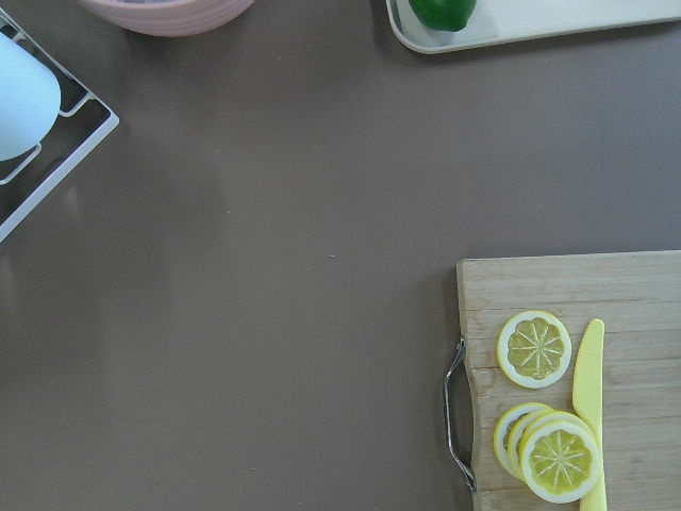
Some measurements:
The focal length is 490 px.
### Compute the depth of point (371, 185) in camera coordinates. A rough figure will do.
16 in.

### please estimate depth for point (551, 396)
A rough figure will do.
15 in.

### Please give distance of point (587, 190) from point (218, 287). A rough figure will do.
13 in.

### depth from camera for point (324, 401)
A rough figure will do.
15 in.

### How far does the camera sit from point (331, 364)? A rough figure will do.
15 in.

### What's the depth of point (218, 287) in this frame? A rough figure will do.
15 in.

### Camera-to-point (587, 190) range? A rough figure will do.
17 in.

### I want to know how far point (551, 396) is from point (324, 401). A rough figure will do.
7 in.

